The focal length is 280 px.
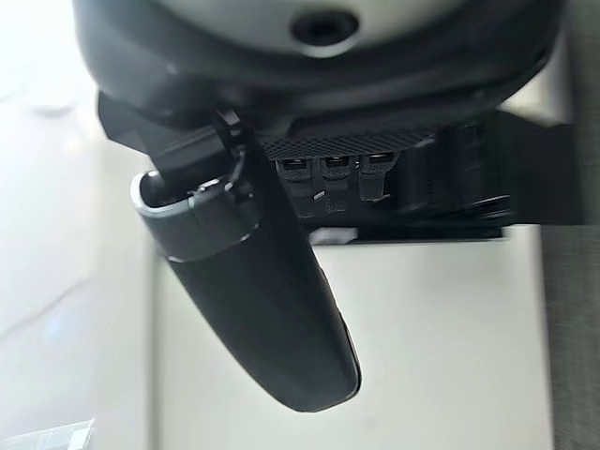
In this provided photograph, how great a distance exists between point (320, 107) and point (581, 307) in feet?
2.241

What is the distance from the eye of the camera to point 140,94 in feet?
0.163

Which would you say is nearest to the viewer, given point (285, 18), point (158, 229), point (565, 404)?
point (285, 18)

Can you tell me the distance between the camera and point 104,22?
4.2 cm

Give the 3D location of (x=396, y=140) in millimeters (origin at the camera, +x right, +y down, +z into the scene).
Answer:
(23, -22, 68)

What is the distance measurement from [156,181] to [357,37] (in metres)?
0.047

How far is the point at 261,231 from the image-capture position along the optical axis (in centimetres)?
6.3

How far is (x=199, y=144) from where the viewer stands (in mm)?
55

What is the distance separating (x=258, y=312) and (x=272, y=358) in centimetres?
1.8

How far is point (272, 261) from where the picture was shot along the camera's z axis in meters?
0.067

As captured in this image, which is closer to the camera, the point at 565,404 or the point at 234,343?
the point at 234,343

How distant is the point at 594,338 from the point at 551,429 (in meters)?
0.174

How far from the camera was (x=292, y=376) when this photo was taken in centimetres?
8.6

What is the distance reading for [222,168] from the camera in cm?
5.7

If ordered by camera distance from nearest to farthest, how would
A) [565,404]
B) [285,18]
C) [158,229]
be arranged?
[285,18] → [158,229] → [565,404]

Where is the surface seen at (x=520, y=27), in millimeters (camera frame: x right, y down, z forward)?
(34, -32, 43)

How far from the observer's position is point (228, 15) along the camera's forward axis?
1.55 inches

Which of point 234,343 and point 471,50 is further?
point 234,343

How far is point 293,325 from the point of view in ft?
0.251

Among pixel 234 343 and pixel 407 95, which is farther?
pixel 234 343

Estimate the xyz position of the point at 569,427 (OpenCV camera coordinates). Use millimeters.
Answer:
(486, 352, 496)
